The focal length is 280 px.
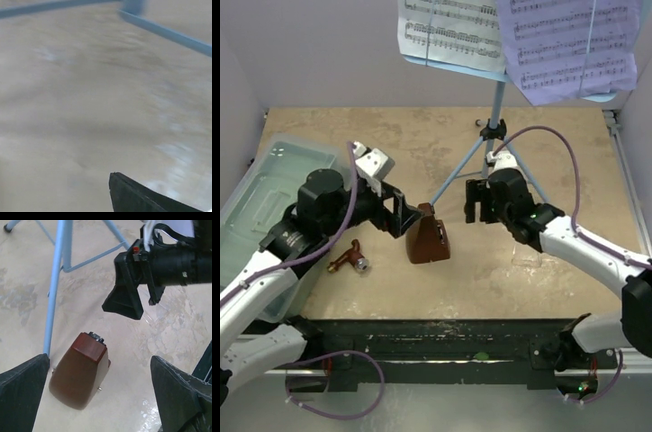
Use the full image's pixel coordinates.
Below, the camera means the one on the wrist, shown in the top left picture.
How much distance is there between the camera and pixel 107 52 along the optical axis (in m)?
0.282

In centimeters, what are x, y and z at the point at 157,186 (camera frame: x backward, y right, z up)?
(-26.2, 4.5, -7.3)

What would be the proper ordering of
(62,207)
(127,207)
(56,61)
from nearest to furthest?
1. (127,207)
2. (62,207)
3. (56,61)

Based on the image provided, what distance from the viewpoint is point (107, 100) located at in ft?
0.898

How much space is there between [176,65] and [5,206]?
21.4 centimetres

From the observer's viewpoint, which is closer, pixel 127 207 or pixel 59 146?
pixel 127 207

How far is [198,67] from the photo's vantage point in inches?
11.16

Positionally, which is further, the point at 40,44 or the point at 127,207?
the point at 40,44

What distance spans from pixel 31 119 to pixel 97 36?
0.107 metres

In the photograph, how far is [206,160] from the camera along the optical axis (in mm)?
268

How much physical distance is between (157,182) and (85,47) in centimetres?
14.7

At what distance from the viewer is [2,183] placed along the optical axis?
10.00 inches

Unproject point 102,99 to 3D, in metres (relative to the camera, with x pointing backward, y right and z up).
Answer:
(-0.274, -0.004, 0.006)

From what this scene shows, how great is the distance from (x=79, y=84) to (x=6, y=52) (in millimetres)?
85

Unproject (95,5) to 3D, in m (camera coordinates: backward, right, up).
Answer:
(-0.291, -0.012, 0.104)

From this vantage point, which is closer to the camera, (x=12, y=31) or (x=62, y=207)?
(x=62, y=207)

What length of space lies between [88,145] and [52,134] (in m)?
0.037

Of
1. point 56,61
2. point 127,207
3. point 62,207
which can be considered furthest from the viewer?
point 56,61

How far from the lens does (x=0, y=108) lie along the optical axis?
0.267m

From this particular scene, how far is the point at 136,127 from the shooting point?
27.0 centimetres

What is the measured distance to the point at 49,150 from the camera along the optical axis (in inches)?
10.32

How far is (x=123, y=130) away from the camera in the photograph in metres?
0.269

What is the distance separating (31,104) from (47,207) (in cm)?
10.1
